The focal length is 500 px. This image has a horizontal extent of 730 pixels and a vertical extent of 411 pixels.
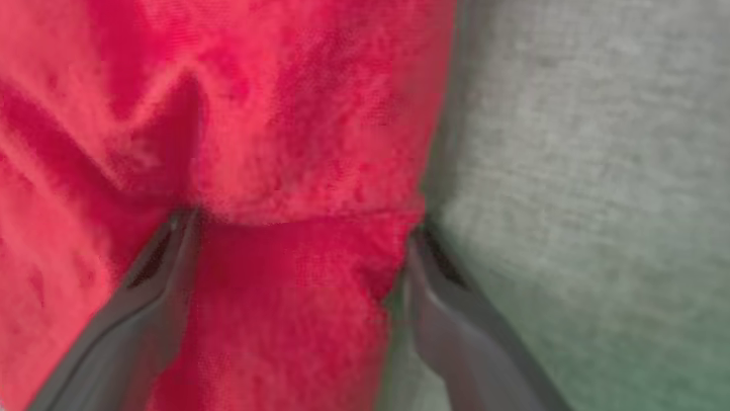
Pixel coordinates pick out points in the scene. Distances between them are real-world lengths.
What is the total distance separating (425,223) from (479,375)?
0.106ft

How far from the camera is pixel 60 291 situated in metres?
0.109

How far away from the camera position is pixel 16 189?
108 mm

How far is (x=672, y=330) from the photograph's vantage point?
0.074m

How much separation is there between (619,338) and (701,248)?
0.055 ft

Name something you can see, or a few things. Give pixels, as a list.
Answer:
- garment (133, 35)

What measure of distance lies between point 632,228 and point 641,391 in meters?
0.023

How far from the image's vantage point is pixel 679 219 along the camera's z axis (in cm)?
7.3

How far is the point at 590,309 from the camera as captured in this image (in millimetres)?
80

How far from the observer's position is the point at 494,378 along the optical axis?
0.234 ft

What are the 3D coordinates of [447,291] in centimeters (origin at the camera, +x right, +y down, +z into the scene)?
(1.3, 1.4, 8.5)

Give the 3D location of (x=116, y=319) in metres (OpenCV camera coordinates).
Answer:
(-0.038, 0.018, 0.072)

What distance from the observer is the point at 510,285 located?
3.45 inches

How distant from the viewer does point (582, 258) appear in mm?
80
